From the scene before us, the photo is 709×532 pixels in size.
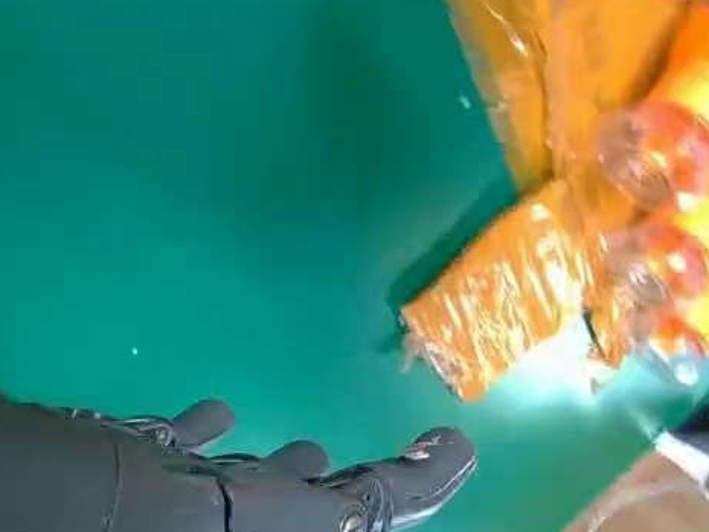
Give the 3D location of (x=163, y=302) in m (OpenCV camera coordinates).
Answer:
(-0.084, 0.016, 0.286)

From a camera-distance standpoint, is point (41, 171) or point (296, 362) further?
point (296, 362)

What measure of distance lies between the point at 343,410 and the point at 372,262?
0.105 metres

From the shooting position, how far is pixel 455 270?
14.72 inches

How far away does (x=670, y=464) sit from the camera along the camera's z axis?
2.417ft

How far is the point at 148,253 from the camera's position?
0.269 metres

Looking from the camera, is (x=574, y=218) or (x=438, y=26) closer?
(x=438, y=26)

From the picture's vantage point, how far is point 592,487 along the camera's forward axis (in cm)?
70.2

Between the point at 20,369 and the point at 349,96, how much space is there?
0.179 metres

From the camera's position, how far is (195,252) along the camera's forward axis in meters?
0.282

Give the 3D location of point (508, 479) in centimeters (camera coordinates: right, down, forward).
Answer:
(13.6, 19.0, 58.2)

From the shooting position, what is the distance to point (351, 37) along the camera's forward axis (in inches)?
10.66

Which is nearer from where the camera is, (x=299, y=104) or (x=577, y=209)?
(x=299, y=104)

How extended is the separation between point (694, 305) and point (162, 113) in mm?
395

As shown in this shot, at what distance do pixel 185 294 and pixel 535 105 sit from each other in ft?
0.663

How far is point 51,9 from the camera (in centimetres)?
20.7

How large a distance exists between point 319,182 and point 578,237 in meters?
0.193

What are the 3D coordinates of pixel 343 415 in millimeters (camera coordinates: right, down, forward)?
(-7, 92, 400)

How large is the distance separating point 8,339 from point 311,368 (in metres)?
0.159

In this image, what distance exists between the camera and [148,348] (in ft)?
0.961

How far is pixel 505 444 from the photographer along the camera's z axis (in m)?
0.542
